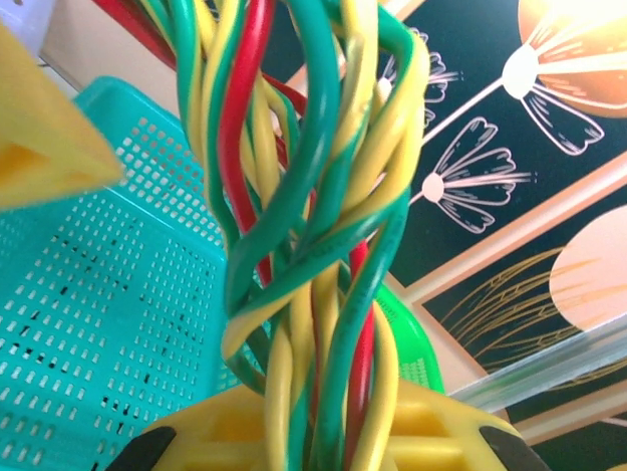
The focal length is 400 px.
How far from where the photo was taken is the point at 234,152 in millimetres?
62

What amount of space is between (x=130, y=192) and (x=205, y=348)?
19.2 centimetres

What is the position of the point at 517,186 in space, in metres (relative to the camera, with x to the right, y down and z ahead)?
(0.277, -0.067, 0.536)

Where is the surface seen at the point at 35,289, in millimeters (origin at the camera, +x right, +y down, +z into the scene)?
(-221, 43, 312)

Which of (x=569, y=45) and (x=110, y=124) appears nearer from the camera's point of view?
(x=110, y=124)

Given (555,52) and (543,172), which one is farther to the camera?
(543,172)

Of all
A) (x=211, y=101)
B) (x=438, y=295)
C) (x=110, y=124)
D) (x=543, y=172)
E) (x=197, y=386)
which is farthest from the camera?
(x=438, y=295)

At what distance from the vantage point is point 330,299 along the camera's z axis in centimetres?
6.4

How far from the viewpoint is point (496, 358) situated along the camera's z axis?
2.273 feet

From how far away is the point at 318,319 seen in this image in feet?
0.21

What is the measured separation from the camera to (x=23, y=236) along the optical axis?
324 mm

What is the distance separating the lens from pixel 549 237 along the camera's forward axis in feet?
1.86

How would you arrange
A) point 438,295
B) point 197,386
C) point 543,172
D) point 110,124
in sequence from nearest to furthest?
point 197,386 → point 110,124 → point 543,172 → point 438,295

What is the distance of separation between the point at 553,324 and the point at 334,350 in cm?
71.4

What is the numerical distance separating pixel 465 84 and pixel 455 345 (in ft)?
1.43

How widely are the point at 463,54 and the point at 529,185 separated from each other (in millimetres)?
197

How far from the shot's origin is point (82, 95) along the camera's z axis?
13.00 inches

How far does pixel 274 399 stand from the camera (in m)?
0.06

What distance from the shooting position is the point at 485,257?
23.41 inches

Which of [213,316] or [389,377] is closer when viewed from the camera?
[389,377]

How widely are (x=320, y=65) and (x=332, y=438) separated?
0.06 metres

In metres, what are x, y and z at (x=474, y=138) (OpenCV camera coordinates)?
(0.207, -0.126, 0.510)
